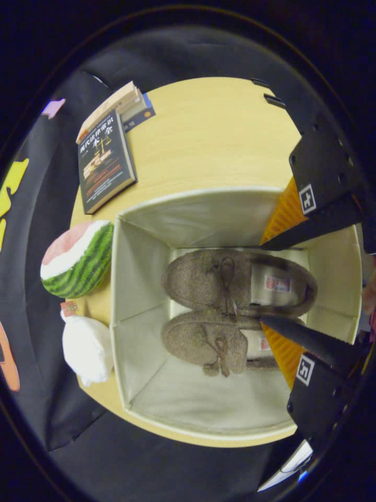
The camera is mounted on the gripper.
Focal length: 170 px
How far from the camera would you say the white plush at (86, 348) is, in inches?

8.6 inches.

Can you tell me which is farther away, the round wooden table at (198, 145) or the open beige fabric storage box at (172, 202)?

The round wooden table.

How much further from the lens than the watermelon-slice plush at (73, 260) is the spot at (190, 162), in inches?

3.5 inches.

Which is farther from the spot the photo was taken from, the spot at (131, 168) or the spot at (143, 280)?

The spot at (131, 168).

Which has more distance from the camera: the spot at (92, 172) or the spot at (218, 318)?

The spot at (92, 172).

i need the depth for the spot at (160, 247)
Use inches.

8.8 inches.

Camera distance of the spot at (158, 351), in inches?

7.5 inches.

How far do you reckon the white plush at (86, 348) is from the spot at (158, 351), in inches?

7.3 inches.

